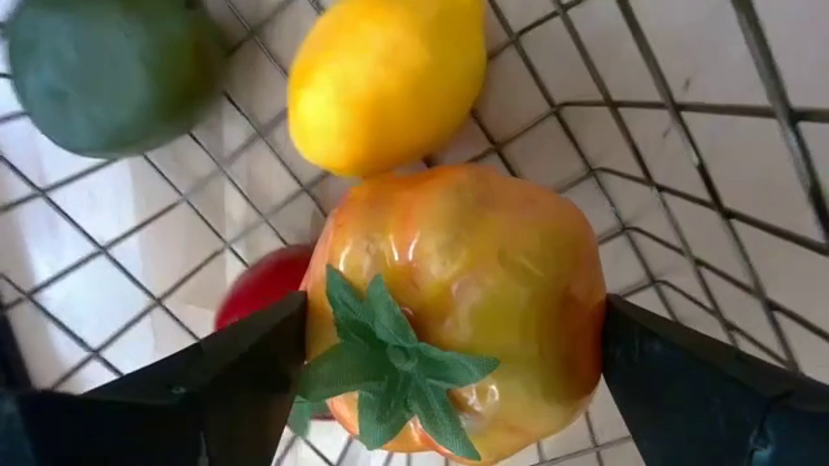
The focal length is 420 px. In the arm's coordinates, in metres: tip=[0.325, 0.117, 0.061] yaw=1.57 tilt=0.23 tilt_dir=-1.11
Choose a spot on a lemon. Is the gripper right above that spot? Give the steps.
Lemon: at (382, 78)
Going straight down, the gripper lands at: (457, 309)
Offset right in the picture ≈ -0.026 m
Offset up in the picture ≈ 0.054 m
Picture right, in the arm's axes = (cos(yaw), sin(yaw)) = (cos(1.57), sin(1.57)) = (0.001, 1.000)
Picture up, in the arm's axes = (-sin(yaw), cos(yaw)) = (-1.000, 0.001)
Move = offset right · picture right + offset up · picture up = -0.026 · (0.001, 1.000) + 0.054 · (-1.000, 0.001) = (-0.054, -0.026) m
Target = tip + move = (0.325, 0.117) + (-0.054, -0.026) = (0.271, 0.091) m
Distance to move = √((-0.054)² + (-0.026)²) = 0.060 m
Lined up (within 0.02 m)? 0.060 ≥ 0.02, so no
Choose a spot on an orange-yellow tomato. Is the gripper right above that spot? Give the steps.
Orange-yellow tomato: at (454, 286)
Going straight down, the gripper lands at: (457, 309)
Offset right in the picture ≈ 0.002 m
Offset up in the picture ≈ 0.019 m
Picture right, in the arm's axes = (cos(yaw), sin(yaw)) = (cos(1.57), sin(1.57)) = (0.001, 1.000)
Picture up, in the arm's axes = (-sin(yaw), cos(yaw)) = (-1.000, 0.001)
Move = offset right · picture right + offset up · picture up = 0.002 · (0.001, 1.000) + 0.019 · (-1.000, 0.001) = (-0.019, 0.002) m
Target = tip + move = (0.325, 0.117) + (-0.019, 0.002) = (0.306, 0.119) m
Distance to move = √((-0.019)² + 0.002²) = 0.019 m
Lined up (within 0.02 m)? 0.019 < 0.02, so yes
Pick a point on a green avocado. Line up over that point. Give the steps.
Green avocado: at (104, 65)
Going straight down, the gripper lands at: (457, 309)
Offset right in the picture ≈ -0.118 m
Offset up in the picture ≈ 0.057 m
Picture right, in the arm's axes = (cos(yaw), sin(yaw)) = (cos(1.57), sin(1.57)) = (0.001, 1.000)
Picture up, in the arm's axes = (-sin(yaw), cos(yaw)) = (-1.000, 0.001)
Move = offset right · picture right + offset up · picture up = -0.118 · (0.001, 1.000) + 0.057 · (-1.000, 0.001) = (-0.057, -0.118) m
Target = tip + move = (0.325, 0.117) + (-0.057, -0.118) = (0.268, -0.001) m
Distance to move = √((-0.057)² + (-0.118)²) = 0.131 m
Lined up to begin with (within 0.02 m)? 0.131 ≥ 0.02, so no
